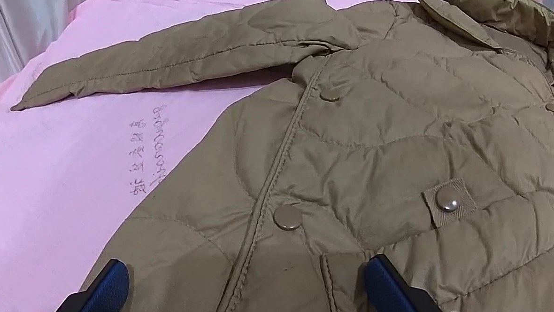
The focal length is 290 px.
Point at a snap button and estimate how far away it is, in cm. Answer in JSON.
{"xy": [288, 218], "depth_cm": 12.1}
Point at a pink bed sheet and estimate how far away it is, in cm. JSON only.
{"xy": [26, 185], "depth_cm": 19.3}
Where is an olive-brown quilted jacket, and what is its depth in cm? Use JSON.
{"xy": [387, 157], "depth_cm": 13.2}
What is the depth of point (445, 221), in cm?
10.2
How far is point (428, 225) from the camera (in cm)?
10.4
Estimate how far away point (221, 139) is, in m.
0.16
